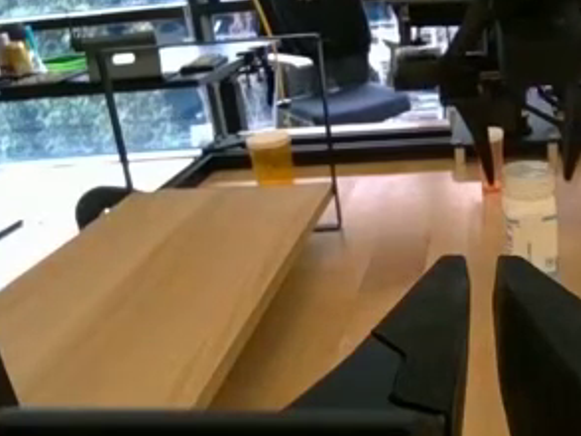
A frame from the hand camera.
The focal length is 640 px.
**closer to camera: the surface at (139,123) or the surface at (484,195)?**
the surface at (484,195)

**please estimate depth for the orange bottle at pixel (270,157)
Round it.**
28 inches

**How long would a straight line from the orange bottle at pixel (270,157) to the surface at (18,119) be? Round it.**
135 inches

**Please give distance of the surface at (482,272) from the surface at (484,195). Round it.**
6 inches

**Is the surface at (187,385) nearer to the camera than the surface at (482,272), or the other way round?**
the surface at (187,385)

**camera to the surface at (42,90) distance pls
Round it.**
87 inches

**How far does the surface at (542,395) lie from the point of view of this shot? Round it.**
3 inches

